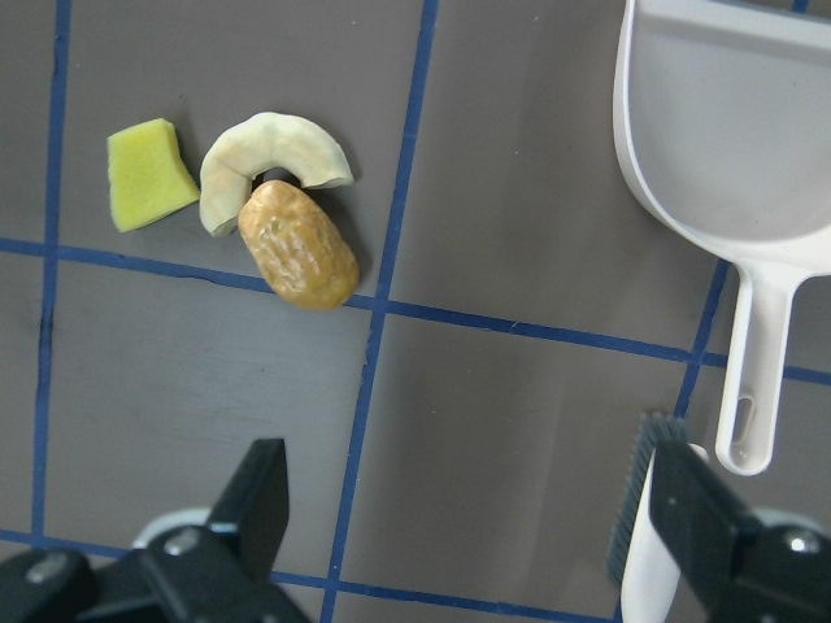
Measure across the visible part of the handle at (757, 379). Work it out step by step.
Physical size ≈ 13.2 cm
Endpoints: (746, 474), (772, 265)
Size in the image = √((772 - 746)² + (474 - 265)²) = 211 px
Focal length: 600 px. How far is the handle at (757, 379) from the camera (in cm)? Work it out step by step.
Depth = focal length · physical size / size in the image = 600 · 13.2 / 211 = 37.5 cm
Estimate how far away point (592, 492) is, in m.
0.46
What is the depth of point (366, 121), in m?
0.41
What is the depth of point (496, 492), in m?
0.46
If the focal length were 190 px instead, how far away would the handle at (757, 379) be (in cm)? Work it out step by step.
Depth = focal length · physical size / size in the image = 190 · 13.2 / 211 = 11.9 cm
